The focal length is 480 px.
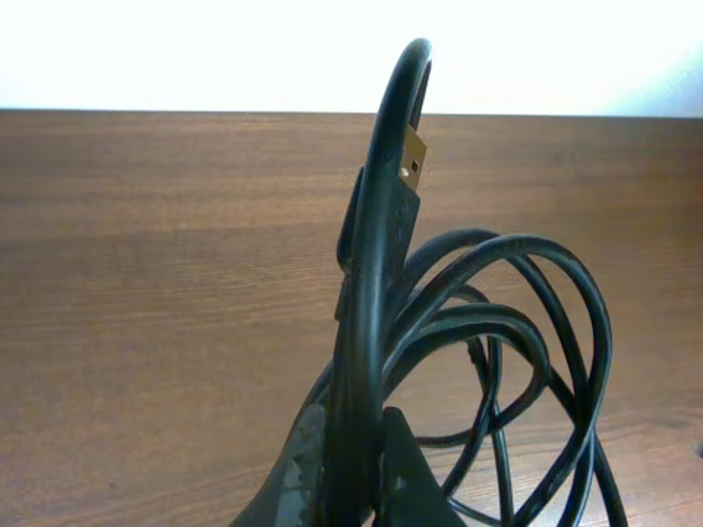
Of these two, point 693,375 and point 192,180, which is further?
point 693,375

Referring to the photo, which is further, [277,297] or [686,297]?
[686,297]

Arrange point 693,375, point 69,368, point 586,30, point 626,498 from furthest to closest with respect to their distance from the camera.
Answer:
1. point 693,375
2. point 586,30
3. point 626,498
4. point 69,368

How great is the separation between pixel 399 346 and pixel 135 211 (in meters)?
0.451

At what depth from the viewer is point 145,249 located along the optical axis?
47.2 centimetres

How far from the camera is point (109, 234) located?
0.471 meters

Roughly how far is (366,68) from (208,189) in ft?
0.710

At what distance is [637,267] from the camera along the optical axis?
1.942 feet

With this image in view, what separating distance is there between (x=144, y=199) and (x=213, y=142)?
99 mm

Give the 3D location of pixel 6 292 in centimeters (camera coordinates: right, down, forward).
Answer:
(-31.1, 2.6, 43.3)

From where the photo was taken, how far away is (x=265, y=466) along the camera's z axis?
423mm

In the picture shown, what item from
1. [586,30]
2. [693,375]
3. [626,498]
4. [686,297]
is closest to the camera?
[626,498]

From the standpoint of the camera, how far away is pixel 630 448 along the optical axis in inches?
19.67

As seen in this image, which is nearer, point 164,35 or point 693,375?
point 164,35

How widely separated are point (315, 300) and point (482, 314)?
36.5 centimetres

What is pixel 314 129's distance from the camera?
56.5cm

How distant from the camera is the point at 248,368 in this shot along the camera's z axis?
451mm

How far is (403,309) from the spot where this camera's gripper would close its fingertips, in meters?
0.028

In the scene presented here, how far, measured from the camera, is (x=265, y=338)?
46.5 cm

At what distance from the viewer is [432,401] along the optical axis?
18.71 inches

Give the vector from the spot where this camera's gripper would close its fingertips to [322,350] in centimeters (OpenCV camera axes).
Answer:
(-2.9, 5.2, 37.7)

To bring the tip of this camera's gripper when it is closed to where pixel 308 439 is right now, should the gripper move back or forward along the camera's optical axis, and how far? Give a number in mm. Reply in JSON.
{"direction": "back", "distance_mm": 18}

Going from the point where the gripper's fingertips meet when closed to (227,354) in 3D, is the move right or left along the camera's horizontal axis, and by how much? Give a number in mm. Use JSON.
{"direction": "left", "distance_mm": 118}

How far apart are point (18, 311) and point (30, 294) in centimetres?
1.7

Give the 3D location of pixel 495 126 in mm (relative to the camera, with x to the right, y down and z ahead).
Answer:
(193, -183, 628)

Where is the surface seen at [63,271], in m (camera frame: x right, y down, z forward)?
(-0.269, 0.008, 0.449)

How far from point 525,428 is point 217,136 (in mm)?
456
